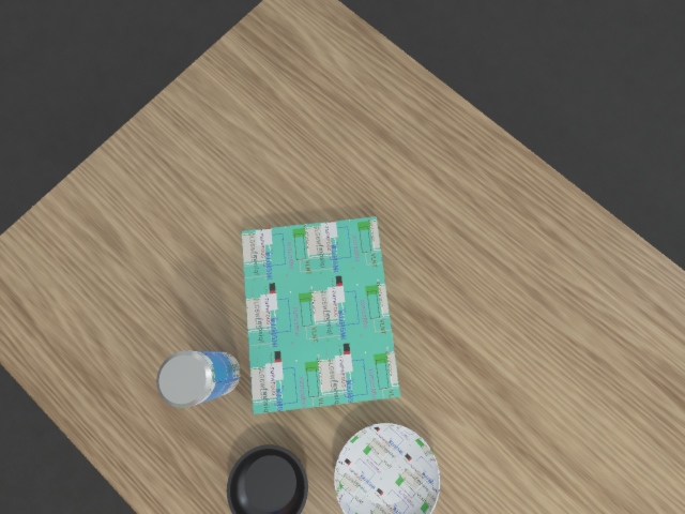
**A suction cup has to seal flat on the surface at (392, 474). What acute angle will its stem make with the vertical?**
0°

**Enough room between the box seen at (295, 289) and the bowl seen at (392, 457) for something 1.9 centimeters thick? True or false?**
true

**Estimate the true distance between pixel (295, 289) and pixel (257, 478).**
22.5 centimeters

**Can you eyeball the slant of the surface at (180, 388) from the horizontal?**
0°

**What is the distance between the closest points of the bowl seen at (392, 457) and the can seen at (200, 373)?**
14.7 centimeters

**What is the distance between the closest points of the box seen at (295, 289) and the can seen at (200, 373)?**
1.6 centimeters

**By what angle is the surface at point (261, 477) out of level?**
0°

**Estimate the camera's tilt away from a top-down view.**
12°

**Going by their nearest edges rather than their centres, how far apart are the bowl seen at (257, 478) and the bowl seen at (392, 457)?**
3.0 centimeters

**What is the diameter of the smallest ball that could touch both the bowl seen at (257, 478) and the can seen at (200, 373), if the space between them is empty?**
7.0 centimeters

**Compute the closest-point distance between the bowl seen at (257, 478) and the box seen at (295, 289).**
3.5 centimeters

